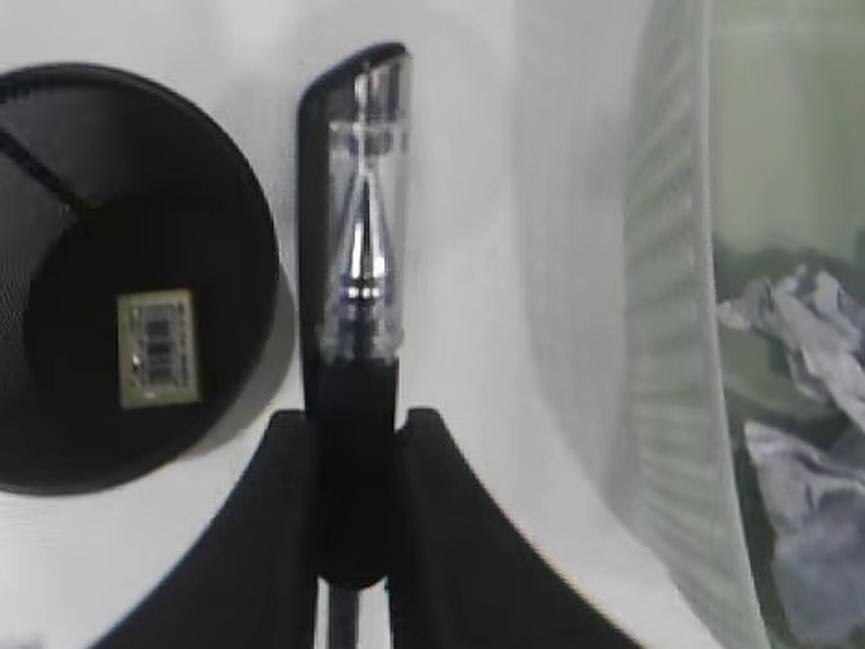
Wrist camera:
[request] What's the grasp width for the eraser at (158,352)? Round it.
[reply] 2 cm
